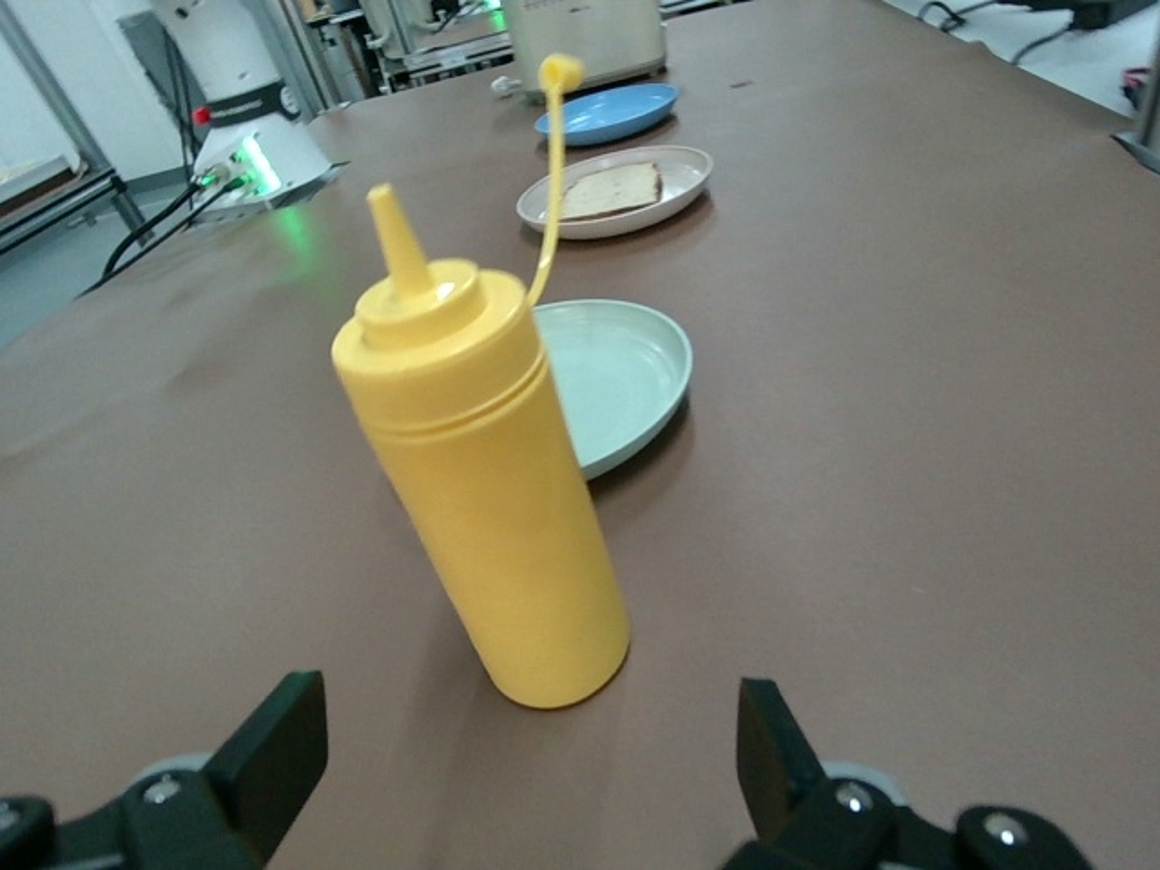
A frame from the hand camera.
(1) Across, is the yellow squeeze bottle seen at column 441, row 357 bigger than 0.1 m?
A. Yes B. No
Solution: B
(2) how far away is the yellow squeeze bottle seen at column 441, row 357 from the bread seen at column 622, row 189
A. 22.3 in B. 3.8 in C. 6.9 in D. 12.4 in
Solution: A
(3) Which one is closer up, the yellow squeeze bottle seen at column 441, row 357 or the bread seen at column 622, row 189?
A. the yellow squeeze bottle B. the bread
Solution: A
